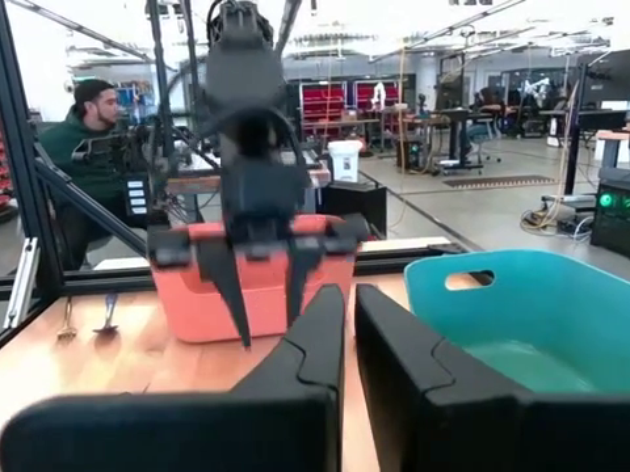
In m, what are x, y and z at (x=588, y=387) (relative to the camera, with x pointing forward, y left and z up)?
(0.428, -0.271, -0.150)

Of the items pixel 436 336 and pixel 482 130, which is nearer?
pixel 436 336

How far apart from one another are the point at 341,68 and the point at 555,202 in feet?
8.830

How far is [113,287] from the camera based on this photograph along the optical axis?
71.9 centimetres

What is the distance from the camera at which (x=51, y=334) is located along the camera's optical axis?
59.0 centimetres

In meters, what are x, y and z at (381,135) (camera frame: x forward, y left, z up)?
(5.205, -0.801, 1.220)

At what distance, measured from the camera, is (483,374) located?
0.064m

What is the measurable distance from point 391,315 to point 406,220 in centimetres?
363.4

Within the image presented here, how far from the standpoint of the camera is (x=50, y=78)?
13.406 ft

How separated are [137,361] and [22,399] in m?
0.121

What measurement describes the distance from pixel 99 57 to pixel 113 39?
0.243 meters

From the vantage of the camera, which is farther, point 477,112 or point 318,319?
point 477,112

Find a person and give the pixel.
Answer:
[95,131]

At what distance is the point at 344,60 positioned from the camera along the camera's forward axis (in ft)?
15.939

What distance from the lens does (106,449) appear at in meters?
0.036

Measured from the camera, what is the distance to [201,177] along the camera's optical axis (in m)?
1.825

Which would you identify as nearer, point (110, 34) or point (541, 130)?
point (110, 34)

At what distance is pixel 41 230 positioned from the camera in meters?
0.674
